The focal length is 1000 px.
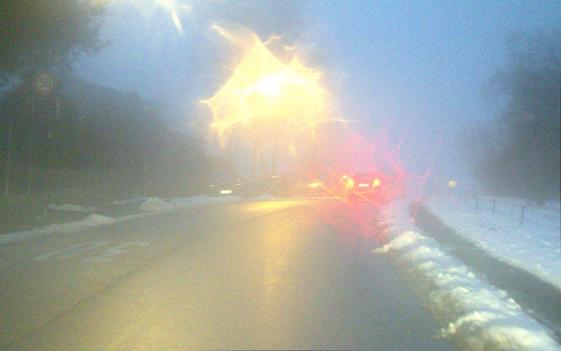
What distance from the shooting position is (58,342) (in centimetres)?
820

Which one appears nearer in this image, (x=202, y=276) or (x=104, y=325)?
(x=104, y=325)

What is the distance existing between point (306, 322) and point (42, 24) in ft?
60.7

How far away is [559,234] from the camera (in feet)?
55.7

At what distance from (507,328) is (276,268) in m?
6.08

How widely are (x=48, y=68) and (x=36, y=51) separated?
2.55 feet

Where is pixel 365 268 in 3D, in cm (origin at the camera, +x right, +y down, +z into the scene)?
(118, 130, 1357)

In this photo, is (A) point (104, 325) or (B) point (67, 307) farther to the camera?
(B) point (67, 307)

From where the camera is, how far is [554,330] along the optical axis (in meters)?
7.91

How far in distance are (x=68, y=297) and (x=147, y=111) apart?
36038 mm

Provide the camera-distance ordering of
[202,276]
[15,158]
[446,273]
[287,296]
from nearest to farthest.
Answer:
[287,296]
[446,273]
[202,276]
[15,158]

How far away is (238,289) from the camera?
11.7 meters

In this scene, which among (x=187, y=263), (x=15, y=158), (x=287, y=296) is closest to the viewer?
(x=287, y=296)

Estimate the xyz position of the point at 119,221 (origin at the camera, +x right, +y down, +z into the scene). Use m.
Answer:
(-3.96, 1.22, 24.86)

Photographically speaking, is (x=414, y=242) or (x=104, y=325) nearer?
(x=104, y=325)

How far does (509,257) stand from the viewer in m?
14.2

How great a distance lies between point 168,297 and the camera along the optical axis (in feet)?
35.6

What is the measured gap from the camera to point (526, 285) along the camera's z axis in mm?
11143

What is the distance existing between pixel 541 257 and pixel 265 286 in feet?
12.3

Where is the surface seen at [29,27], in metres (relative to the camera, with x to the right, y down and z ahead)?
(-6.33, -3.63, 25.39)

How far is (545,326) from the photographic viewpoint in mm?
8100

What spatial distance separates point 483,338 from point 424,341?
0.61 metres

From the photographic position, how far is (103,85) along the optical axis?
26.1 metres
